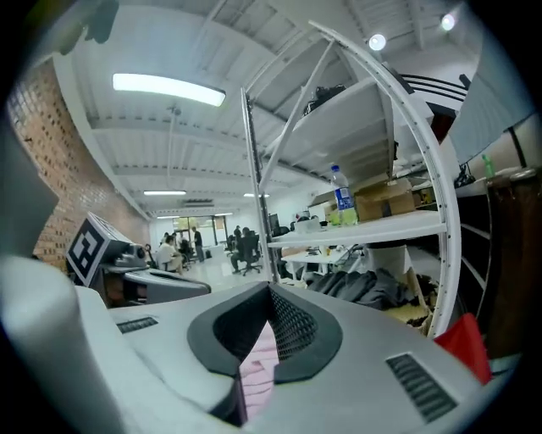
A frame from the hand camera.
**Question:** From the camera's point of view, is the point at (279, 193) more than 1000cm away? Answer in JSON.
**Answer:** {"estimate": false}

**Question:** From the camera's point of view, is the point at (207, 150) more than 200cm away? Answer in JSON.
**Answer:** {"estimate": true}

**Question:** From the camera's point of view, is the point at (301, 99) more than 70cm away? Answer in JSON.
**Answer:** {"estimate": false}

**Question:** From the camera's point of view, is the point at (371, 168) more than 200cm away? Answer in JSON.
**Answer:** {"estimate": false}

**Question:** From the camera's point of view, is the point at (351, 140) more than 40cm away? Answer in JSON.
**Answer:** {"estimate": true}

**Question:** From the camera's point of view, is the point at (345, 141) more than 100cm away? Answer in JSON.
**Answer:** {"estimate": false}

